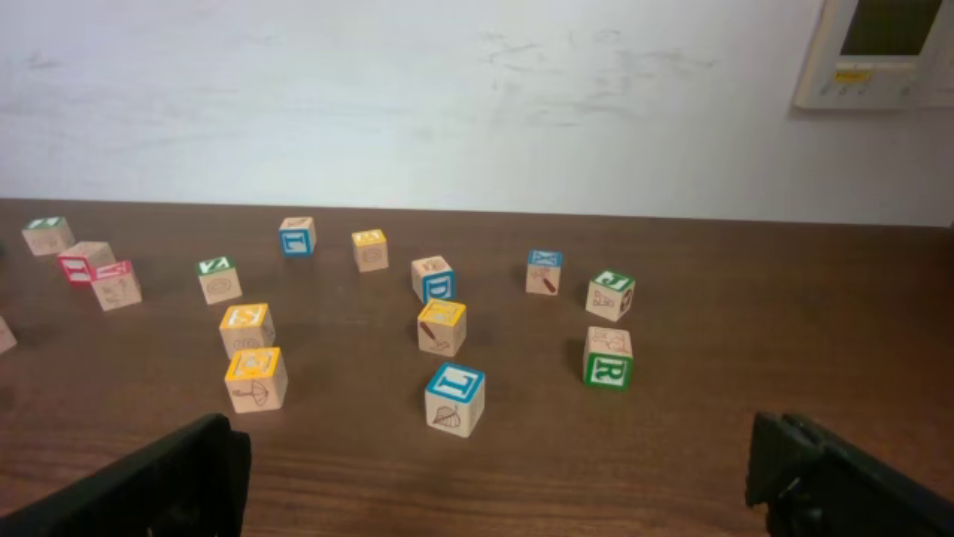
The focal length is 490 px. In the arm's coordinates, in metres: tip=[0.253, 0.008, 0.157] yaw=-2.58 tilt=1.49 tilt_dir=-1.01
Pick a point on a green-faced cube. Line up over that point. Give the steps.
Green-faced cube: pixel (607, 358)
Spot straight below the gripper: below the picture
Error right in the picture ≈ 0.094 m
Error up in the picture ≈ 0.200 m
Picture right, in the arm's axes = (cos(yaw), sin(yaw)) = (cos(-2.58), sin(-2.58)) = (-0.846, -0.533)
Picture up, in the arm's axes = (-sin(yaw), cos(yaw)) = (0.533, -0.846)
Move = error right × picture right + error up × picture up = 0.094 × (-0.846, -0.533) + 0.200 × (0.533, -0.846) = (0.027, -0.219) m
New position = tip + move = (0.253, 0.008) + (0.027, -0.219) = (0.280, -0.211) m
Distance to move = √(0.027² + (-0.219)²) = 0.221 m
Lined up before moving (within 0.02 m)? 0.221 ≥ 0.02, so no
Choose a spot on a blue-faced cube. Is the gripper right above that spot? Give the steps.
Blue-faced cube: pixel (455, 399)
Spot straight below the gripper: below the picture
Error right in the picture ≈ -0.011 m
Error up in the picture ≈ 0.155 m
Picture right, in the arm's axes = (cos(yaw), sin(yaw)) = (cos(-2.58), sin(-2.58)) = (-0.846, -0.533)
Picture up, in the arm's axes = (-sin(yaw), cos(yaw)) = (0.533, -0.846)
Move = error right × picture right + error up × picture up = -0.011 × (-0.846, -0.533) + 0.155 × (0.533, -0.846) = (0.092, -0.125) m
New position = tip + move = (0.253, 0.008) + (0.092, -0.125) = (0.345, -0.117) m
Distance to move = √(0.092² + (-0.125)²) = 0.155 m
Lined up (within 0.02 m)? 0.155 ≥ 0.02, so no
